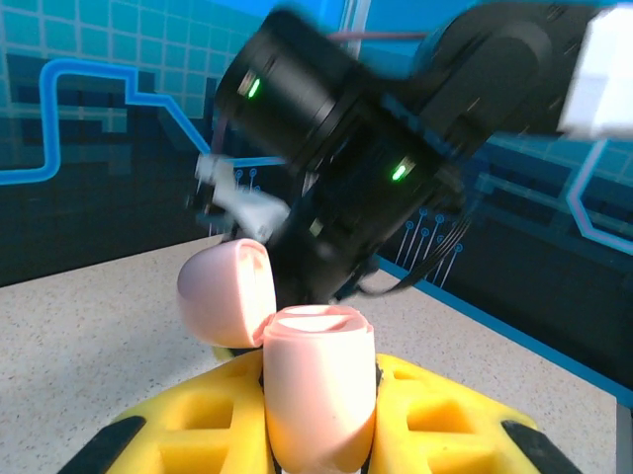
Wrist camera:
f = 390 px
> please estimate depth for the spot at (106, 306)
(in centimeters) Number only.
51.8
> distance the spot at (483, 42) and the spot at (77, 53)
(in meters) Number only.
0.503
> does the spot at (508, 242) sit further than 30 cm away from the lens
yep
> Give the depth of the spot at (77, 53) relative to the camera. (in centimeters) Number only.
47.0
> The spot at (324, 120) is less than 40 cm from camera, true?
yep
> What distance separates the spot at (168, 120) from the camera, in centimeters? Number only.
59.7
